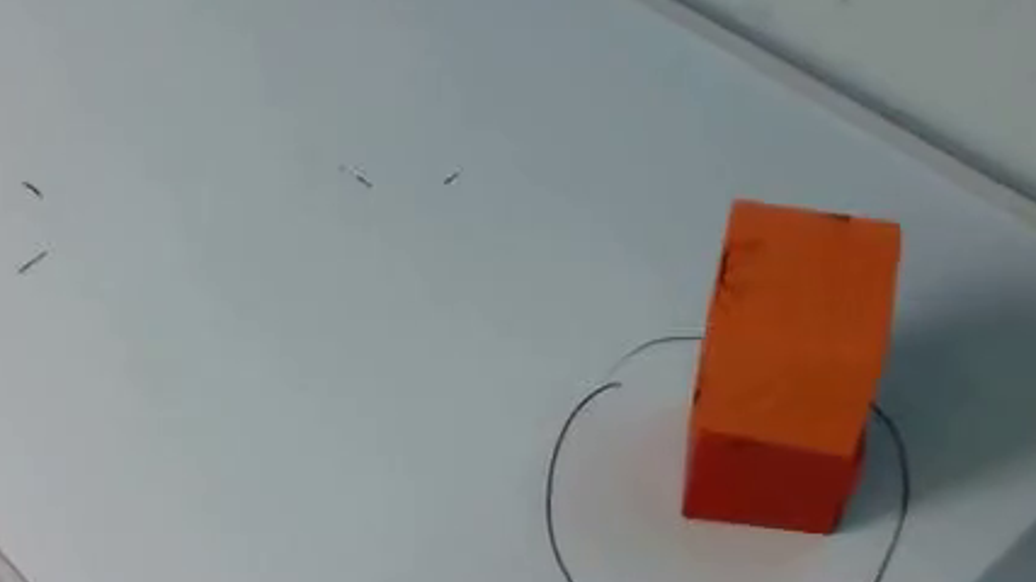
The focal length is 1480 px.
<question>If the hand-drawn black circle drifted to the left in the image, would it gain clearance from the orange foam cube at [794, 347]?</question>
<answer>yes</answer>
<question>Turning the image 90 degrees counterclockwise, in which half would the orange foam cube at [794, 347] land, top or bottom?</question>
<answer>top</answer>
